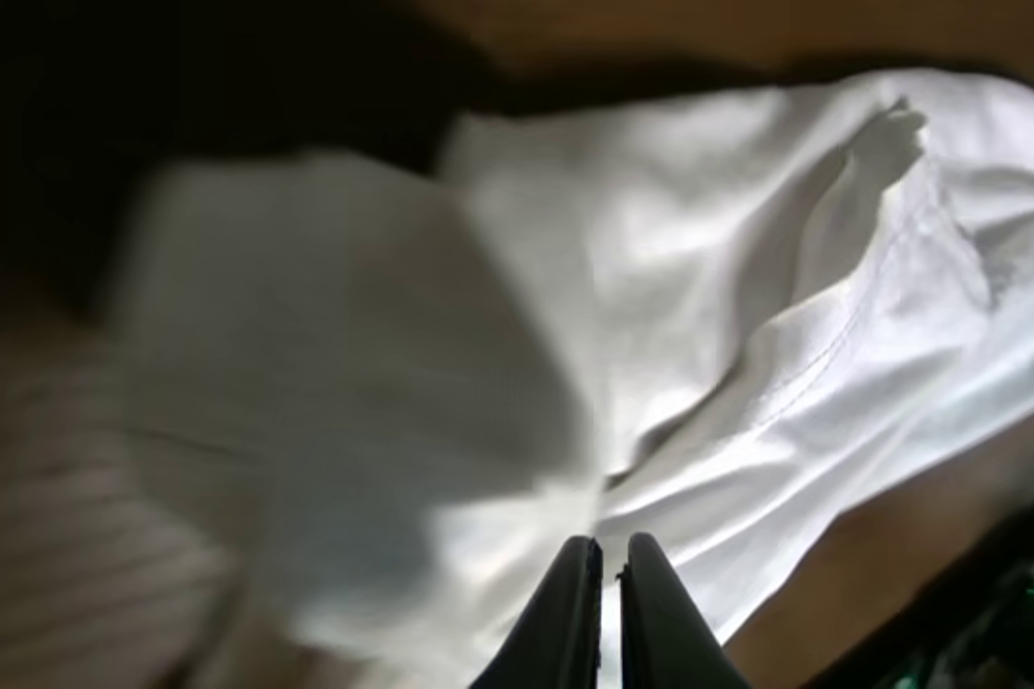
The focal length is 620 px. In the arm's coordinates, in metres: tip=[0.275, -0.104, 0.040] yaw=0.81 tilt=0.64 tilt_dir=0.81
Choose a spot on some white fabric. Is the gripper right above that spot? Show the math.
White fabric: at (722, 297)
Spot straight below the gripper: (465, 433)
Gap right in the image ≈ 0.074 m
Gap up in the image ≈ 0.012 m
Image right, in the arm's axes = (cos(yaw), sin(yaw)) = (cos(0.81), sin(0.81)) = (0.689, 0.724)
Image up, in the arm's axes = (-sin(yaw), cos(yaw)) = (-0.724, 0.689)
Move = gap right × image right + gap up × image up = 0.074 × (0.689, 0.724) + 0.012 × (-0.724, 0.689) = (0.042, 0.062) m
Target = tip + move = (0.275, -0.104) + (0.042, 0.062) = (0.317, -0.042) m
Length of the move = √(0.042² + 0.062²) = 0.075 m
Lined up (within 0.02 m)? 0.075 ≥ 0.02, so no
